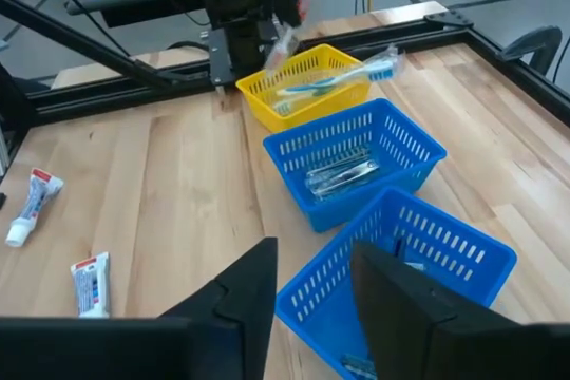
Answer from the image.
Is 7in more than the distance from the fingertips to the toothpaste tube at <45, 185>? no
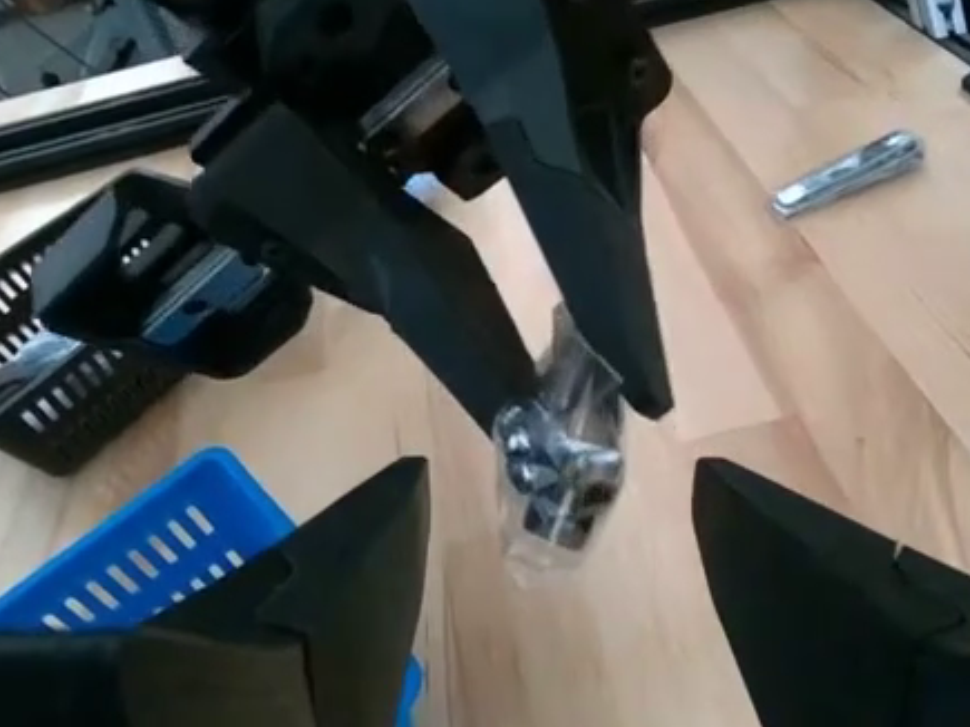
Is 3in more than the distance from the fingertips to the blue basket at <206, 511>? no
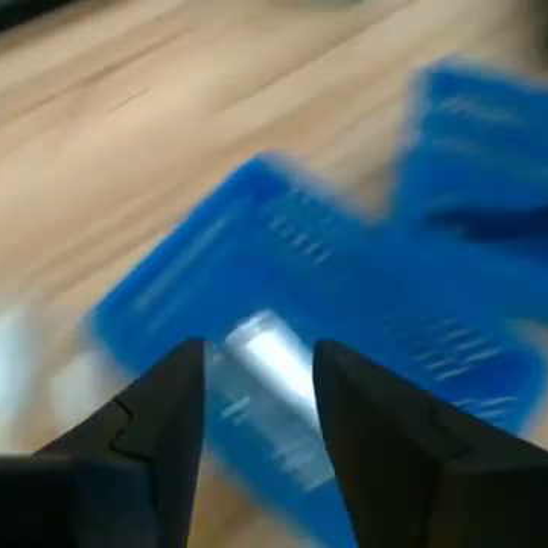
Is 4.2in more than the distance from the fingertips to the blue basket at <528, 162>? no
